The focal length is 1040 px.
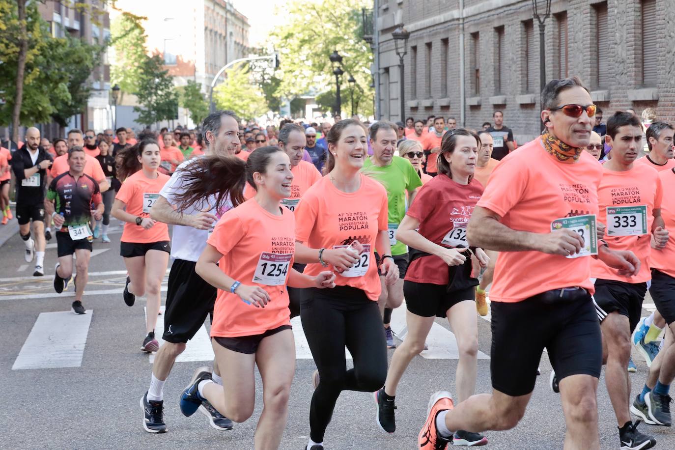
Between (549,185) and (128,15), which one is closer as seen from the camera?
(549,185)

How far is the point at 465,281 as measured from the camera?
257 inches

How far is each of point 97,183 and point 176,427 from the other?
599cm

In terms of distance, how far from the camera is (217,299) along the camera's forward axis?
552 cm

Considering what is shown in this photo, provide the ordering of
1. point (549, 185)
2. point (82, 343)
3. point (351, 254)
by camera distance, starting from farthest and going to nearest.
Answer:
point (82, 343) > point (351, 254) > point (549, 185)

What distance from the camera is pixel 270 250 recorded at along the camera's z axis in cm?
536

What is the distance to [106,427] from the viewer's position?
21.9 feet

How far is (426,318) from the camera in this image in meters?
6.50

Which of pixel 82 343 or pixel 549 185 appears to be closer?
pixel 549 185

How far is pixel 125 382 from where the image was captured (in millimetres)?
7957

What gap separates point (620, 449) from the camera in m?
5.95

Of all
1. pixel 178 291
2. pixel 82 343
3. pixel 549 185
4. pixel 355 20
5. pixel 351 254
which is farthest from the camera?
pixel 355 20

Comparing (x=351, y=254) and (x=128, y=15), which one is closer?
(x=351, y=254)

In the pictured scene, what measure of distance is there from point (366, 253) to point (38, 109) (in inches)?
923

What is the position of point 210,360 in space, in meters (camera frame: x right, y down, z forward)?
(-1.06, 1.13, 8.67)

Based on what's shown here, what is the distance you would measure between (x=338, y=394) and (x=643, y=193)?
2.40 meters

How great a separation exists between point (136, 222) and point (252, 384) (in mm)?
3767

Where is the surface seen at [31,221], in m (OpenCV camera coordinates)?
(-5.06, -0.06, 17.11)

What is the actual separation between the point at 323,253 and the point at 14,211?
68.7 ft

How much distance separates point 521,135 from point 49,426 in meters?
19.9

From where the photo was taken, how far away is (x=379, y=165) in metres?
8.66

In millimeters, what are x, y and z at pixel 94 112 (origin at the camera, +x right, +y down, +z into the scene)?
(-17366, -8008, 73875)

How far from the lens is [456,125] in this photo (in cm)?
2838
